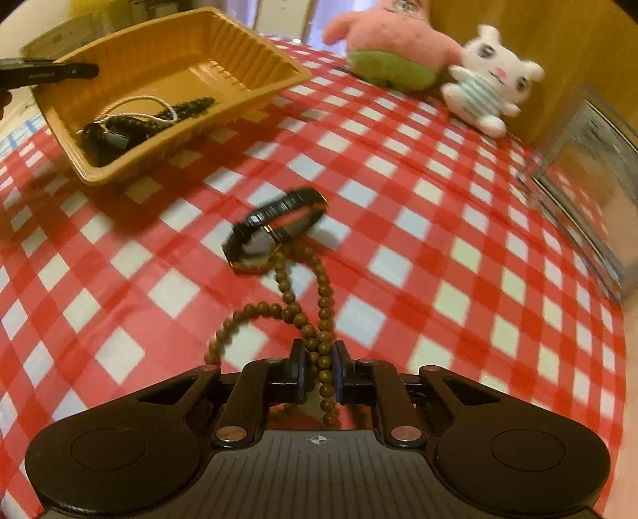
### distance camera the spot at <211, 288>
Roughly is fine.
Somewhere near 178mm.

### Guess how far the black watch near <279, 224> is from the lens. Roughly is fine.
Maybe 186mm.

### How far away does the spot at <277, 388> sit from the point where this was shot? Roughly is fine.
About 86mm from the camera.

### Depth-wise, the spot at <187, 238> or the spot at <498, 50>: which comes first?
The nearer one is the spot at <187, 238>.

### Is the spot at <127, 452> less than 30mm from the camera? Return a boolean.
False

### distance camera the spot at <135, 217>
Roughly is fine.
Roughly 201mm from the viewpoint.

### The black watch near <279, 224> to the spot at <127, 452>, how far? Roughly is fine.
Estimated: 159mm.

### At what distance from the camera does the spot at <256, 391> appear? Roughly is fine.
It's 75mm away.

